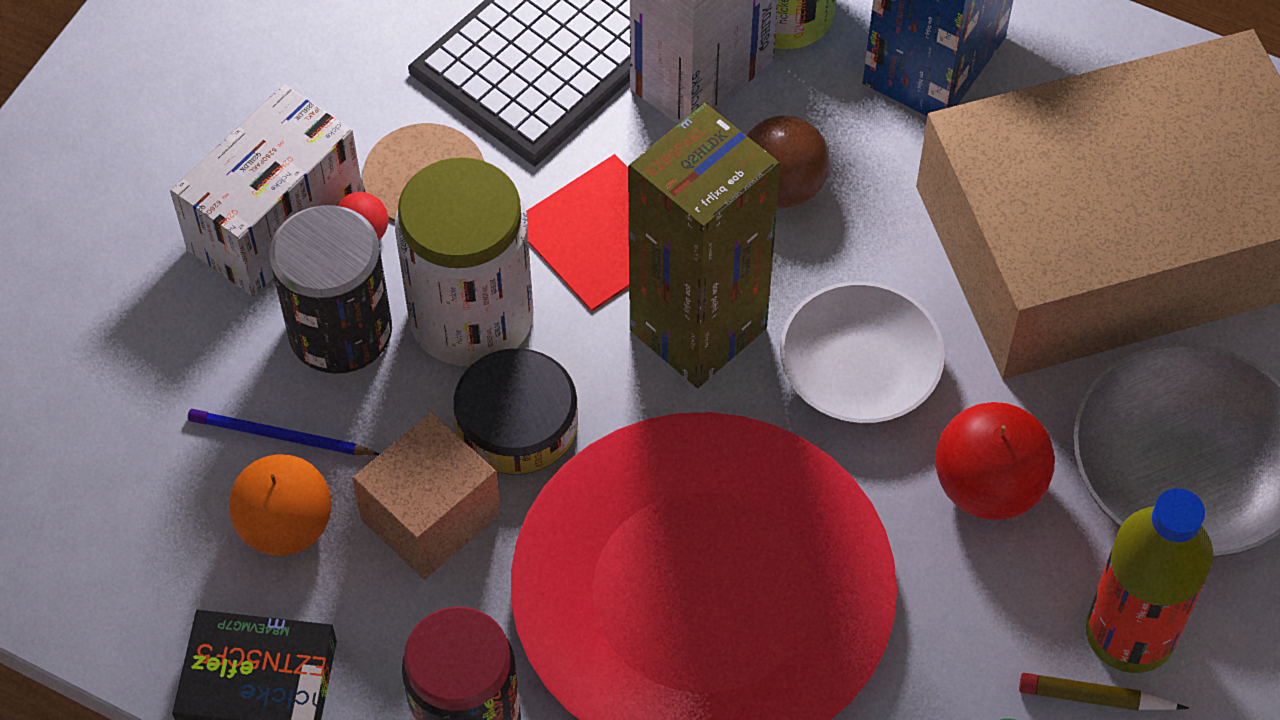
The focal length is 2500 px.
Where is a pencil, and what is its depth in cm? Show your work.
Position in the image: (278, 433)
Opposite edges: (188, 414), (379, 453)
Span in pixels = sqrt((379 - 188)^2 + (453 - 414)^2) = 195 px
Actual span: about 13.7 cm
Distance from the camera = focal length * actual span / span in pixels = 2500 * 13.7 / 195 = 175.6 cm
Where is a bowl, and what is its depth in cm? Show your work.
Position in the image: (862, 352)
Opposite edges: (780, 352), (944, 352)
Span in pixels = 944 - 780 = 164 px
Actual span: about 11.4 cm
Distance from the camera = focal length * actual span / span in pixels = 2500 * 11.4 / 164 = 173.8 cm
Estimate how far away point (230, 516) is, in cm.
166.5
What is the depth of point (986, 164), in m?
1.741
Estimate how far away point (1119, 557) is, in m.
1.552
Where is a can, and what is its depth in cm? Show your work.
Position in the image: (331, 288)
Opposite edges: (280, 301), (384, 277)
Span in pixels = sqrt((384 - 280)^2 + (301 - 277)^2) = 107 px
Actual span: about 7.2 cm
Distance from the camera = focal length * actual span / span in pixels = 2500 * 7.2 / 107 = 168.2 cm
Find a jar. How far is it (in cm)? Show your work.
Position in the image: (464, 260)
Opposite edges: (400, 266), (529, 256)
Span in pixels = sqrt((529 - 400)^2 + (266 - 256)^2) = 129 px
Actual span: about 8.7 cm
Distance from the camera = focal length * actual span / span in pixels = 2500 * 8.7 / 129 = 168.6 cm
